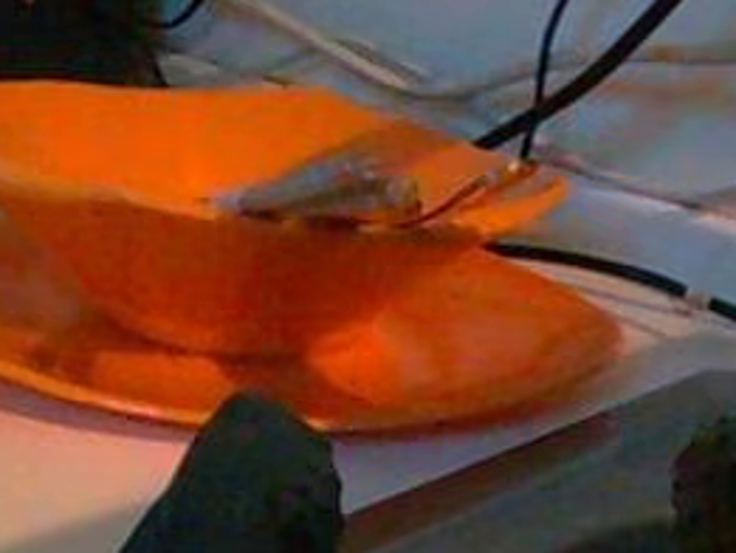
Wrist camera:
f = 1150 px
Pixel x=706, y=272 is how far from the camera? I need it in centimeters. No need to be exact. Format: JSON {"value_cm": 46}
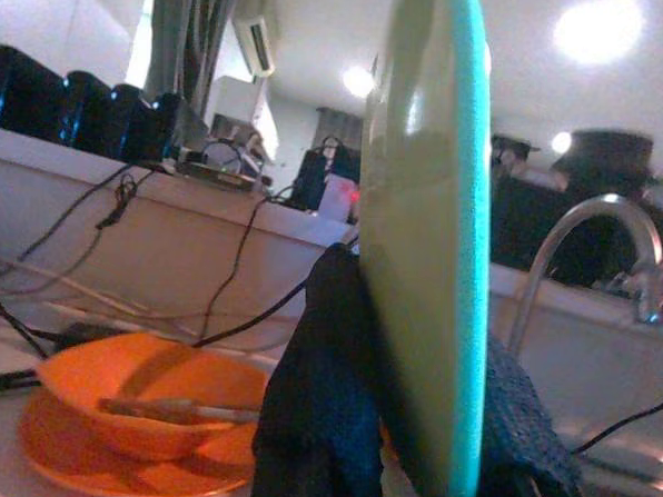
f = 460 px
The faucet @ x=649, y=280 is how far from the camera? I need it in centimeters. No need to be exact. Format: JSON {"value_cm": 39}
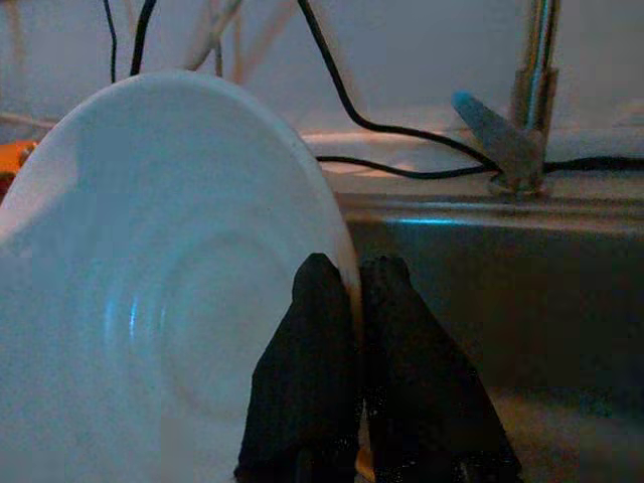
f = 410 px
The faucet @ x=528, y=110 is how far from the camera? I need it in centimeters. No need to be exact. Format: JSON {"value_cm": 28}
